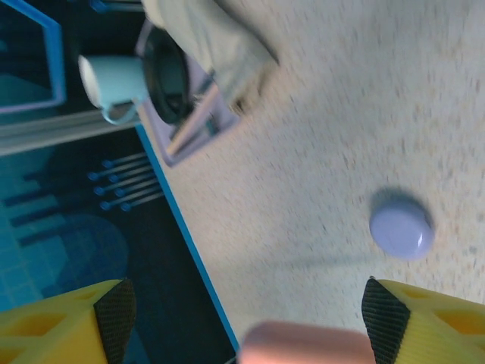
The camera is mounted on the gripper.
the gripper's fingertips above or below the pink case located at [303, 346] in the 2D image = above
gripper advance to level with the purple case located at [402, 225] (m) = 0.124
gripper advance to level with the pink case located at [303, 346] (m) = 0.006
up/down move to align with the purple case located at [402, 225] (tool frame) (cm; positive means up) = -5.8
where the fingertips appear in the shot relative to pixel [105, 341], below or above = above
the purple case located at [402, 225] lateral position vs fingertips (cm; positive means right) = 12.1
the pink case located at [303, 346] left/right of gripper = right
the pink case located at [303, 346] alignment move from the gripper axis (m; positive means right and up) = (0.022, -0.034)
